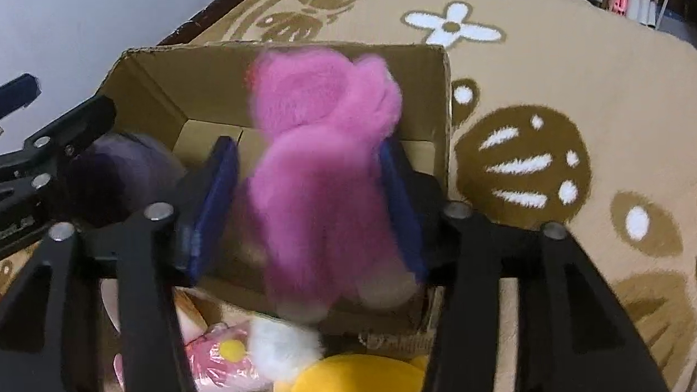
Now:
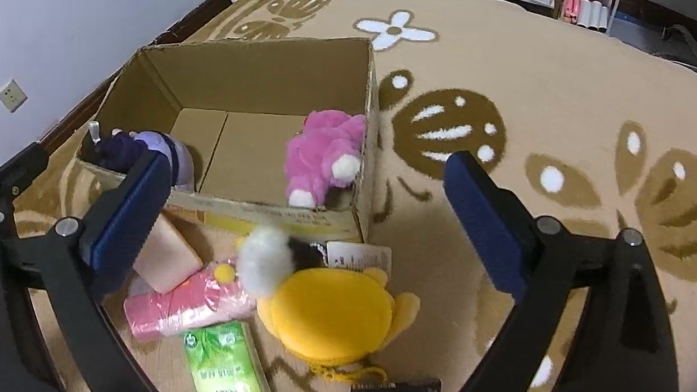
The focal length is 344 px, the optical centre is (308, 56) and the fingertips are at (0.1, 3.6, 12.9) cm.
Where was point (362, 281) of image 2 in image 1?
[406, 370]
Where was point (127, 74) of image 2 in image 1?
[112, 80]
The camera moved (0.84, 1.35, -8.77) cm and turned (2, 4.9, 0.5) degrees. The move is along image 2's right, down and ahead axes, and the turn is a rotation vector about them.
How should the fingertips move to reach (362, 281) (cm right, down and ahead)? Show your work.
In image 1: (406, 370)
Lens distortion: too large to triangulate
Depth ≈ 19.8 cm
Right of the camera ≈ 3.7 cm
Down from the camera ≈ 15.5 cm
Offset = (right, down, depth) − fingertips = (3.7, 15.5, 19.8) − (0.1, 3.6, 12.9) = (3.6, 11.9, 6.9) cm
Between the fingers? no
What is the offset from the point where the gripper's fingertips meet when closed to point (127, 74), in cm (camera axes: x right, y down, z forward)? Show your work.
In image 1: (112, 80)
Lens distortion: significant, but it mostly cancels in the depth
With the camera's turn undone = (112, 80) rotated by (-2, -4.9, -0.5) degrees = (70, 96)
Disparity in x = 70 − 127 = -57 px
Pixels from centre = 70 − 308 = -238 px
Depth = (focal length × move right − pixels from centre × move ahead) ÷ disparity = (344 × 0.84 − (-238) × (-8.77)) ÷ (-57) = (288.96 − 2087.26) ÷ (-57) = -1798.3 ÷ (-57) = 31.5 cm
Right of the camera ≈ -18.4 cm
Down from the camera ≈ 1.8 cm
Offset = (right, down, depth) − fingertips = (-18.4, 1.8, 31.5) − (0.1, 3.6, 12.9) = (-18.5, -1.8, 18.6) cm
Between the fingers? no
